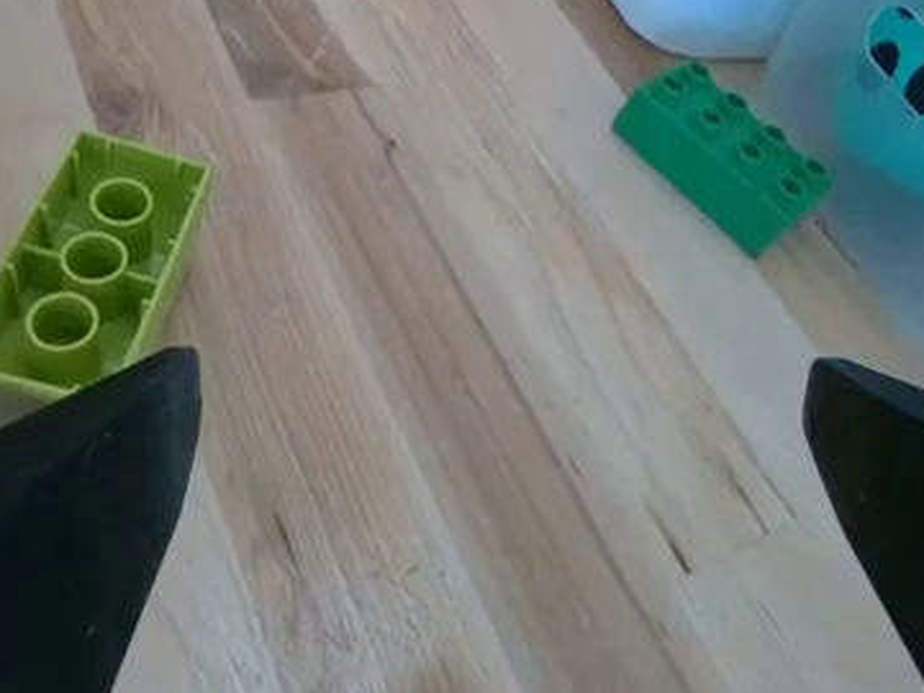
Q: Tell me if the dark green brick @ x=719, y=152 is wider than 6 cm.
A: no
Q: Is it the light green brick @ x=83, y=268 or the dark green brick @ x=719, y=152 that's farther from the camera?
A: the dark green brick
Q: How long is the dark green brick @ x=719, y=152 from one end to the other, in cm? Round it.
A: roughly 6 cm
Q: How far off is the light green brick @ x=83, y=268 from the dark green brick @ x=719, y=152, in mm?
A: roughly 186 mm
